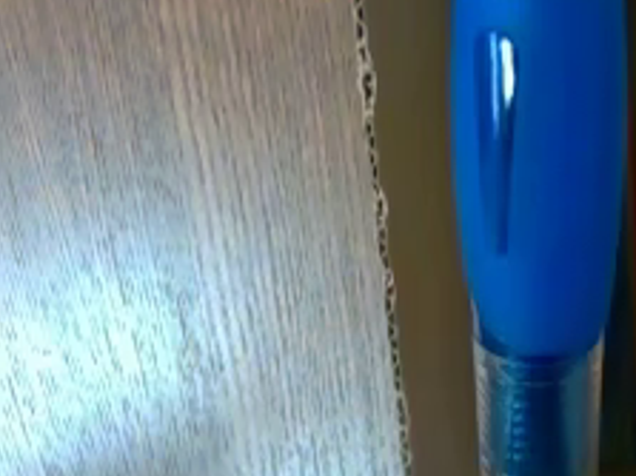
Query: distance camera pixel x=420, y=346
(Unit: cm)
Result: 11.9 cm.
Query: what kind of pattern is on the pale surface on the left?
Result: fine wood-like grain lines
Query: Tell me the distance between the blue pen near x=531, y=112 and pixel x=363, y=155. (Unit: cm)
Result: 15.0 cm.
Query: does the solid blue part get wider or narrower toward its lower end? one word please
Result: narrower
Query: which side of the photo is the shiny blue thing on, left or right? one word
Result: right
